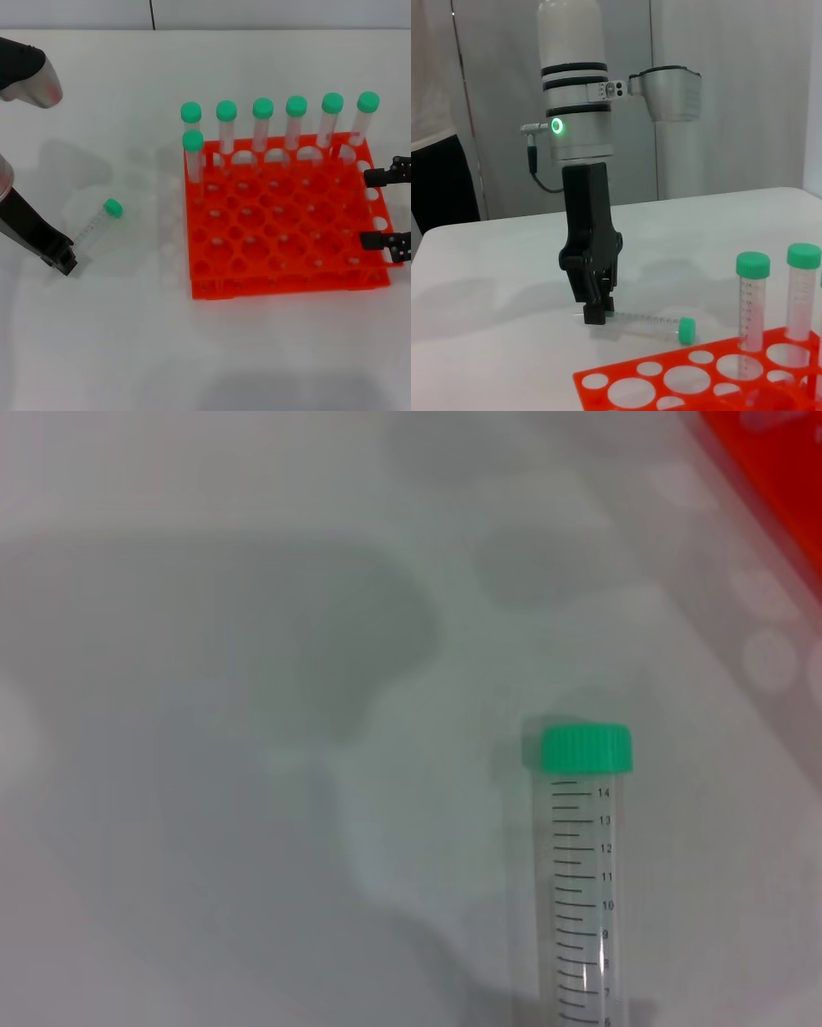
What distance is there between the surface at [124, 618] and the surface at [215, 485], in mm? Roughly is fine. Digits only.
42
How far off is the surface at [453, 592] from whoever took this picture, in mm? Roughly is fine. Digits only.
215
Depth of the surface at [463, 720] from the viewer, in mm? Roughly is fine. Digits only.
212
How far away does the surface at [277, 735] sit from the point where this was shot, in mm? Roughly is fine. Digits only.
199
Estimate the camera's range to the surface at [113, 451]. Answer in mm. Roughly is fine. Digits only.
198
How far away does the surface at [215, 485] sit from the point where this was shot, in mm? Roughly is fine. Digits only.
203
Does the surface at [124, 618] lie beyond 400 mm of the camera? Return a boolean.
false
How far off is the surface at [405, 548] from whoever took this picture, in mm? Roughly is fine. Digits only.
212
